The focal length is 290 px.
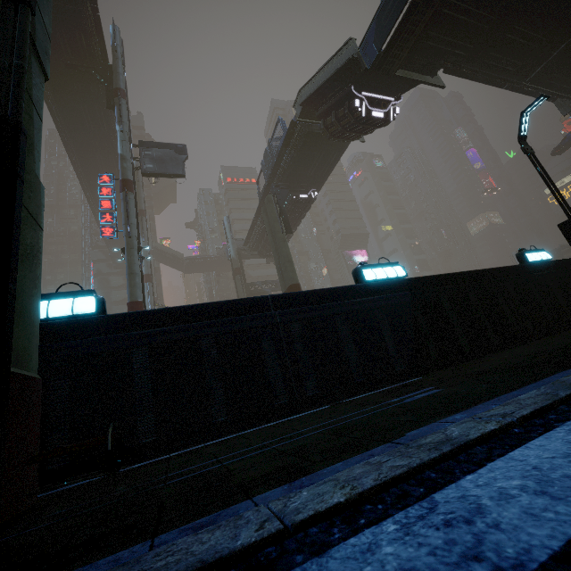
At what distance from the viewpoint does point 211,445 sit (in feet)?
11.3

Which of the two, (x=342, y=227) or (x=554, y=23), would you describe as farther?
(x=342, y=227)

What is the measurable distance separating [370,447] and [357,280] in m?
4.55

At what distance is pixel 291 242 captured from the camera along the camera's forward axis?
71.4m

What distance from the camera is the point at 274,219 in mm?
22625

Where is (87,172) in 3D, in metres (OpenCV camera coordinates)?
(-23.36, -13.34, 33.75)

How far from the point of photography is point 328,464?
1553mm

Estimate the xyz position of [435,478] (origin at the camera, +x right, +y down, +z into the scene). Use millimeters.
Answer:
(589, 757, 1118)

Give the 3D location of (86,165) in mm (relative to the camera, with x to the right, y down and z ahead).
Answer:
(-22917, -13792, 32812)

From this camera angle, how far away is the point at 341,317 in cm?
522

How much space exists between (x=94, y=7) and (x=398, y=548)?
33257 mm

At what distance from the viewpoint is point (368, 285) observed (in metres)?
5.93

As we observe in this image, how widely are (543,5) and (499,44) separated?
1882mm

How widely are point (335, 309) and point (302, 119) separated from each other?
2004 centimetres

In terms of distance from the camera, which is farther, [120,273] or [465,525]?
[120,273]

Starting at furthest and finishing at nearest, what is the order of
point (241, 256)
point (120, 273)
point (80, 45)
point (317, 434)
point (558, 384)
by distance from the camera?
point (120, 273), point (241, 256), point (80, 45), point (317, 434), point (558, 384)

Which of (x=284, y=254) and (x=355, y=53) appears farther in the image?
(x=284, y=254)

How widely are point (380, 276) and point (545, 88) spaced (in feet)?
76.6

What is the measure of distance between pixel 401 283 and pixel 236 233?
62361mm

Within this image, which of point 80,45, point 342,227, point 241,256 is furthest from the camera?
point 342,227

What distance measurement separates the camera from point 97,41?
23.1 meters

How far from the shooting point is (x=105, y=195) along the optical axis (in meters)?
19.3

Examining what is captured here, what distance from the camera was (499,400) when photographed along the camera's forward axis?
6.56 ft
